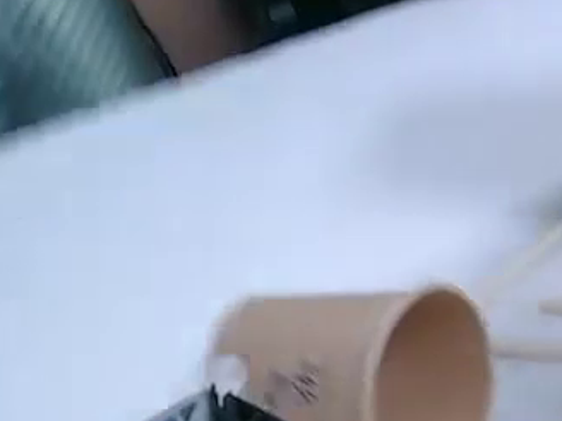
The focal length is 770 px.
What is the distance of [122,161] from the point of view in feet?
1.825

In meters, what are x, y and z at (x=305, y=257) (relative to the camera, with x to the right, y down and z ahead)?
(0.013, 0.024, 0.395)

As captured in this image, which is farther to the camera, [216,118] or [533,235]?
[216,118]

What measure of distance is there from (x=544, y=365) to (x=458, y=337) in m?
0.052

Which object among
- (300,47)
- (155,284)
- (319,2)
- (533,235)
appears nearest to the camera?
(533,235)

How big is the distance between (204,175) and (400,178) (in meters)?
0.141

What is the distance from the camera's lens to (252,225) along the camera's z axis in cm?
43.4

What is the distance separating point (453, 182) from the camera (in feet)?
1.260

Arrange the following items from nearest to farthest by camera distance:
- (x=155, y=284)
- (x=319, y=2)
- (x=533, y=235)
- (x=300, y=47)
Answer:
(x=533, y=235)
(x=155, y=284)
(x=300, y=47)
(x=319, y=2)

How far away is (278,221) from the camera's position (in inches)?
16.77

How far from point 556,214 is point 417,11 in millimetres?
217

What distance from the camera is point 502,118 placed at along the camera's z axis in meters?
0.400

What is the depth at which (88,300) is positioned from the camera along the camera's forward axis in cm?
45.6

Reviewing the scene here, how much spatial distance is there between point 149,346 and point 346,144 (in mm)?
159

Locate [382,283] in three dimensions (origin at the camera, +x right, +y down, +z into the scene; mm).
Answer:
(47, 34, 358)

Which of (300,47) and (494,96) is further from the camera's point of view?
(300,47)

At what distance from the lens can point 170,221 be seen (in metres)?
0.475

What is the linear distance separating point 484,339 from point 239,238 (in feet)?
0.645

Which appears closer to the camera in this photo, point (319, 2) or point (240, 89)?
point (240, 89)

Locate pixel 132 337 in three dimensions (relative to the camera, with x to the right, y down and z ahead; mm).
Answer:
(-80, 69, 414)

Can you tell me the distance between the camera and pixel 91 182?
55.7 cm

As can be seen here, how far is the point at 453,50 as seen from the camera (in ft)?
1.517

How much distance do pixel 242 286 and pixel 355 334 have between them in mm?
191
